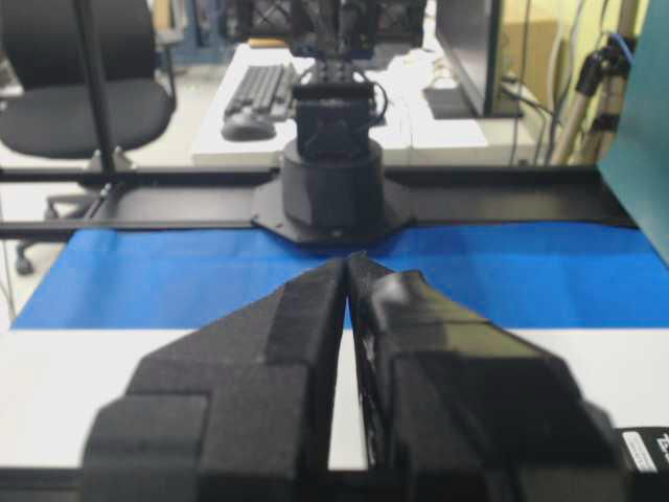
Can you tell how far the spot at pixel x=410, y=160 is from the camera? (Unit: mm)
Roughly 1318 millimeters.
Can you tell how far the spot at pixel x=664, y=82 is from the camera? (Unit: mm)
Roughly 704 millimeters.
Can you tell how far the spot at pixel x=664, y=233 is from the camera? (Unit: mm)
Roughly 727 millimeters.
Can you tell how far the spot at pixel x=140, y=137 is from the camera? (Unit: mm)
Roughly 1805 millimeters.
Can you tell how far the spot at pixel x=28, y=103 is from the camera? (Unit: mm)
Roughly 2026 millimeters.
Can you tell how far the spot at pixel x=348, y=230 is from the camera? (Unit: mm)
Roughly 774 millimeters.
